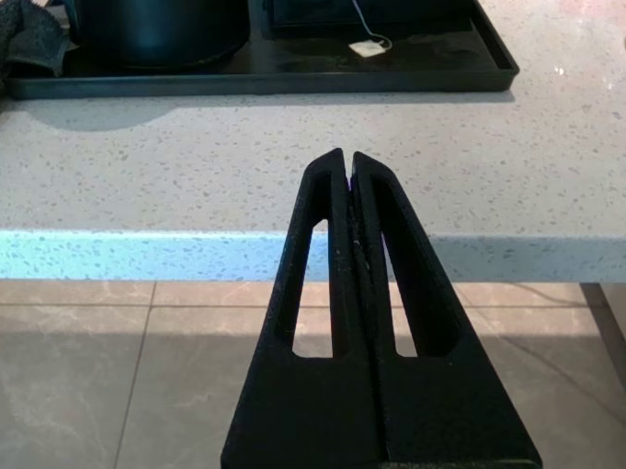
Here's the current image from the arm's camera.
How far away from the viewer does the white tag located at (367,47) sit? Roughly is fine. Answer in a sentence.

The white tag located at (367,47) has a depth from the camera of 45cm.

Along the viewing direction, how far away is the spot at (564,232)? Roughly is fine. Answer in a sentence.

From the look of it, the spot at (564,232) is 33cm from the camera.

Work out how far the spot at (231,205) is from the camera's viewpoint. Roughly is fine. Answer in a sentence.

The spot at (231,205) appears at a camera distance of 34cm.

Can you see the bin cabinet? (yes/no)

no

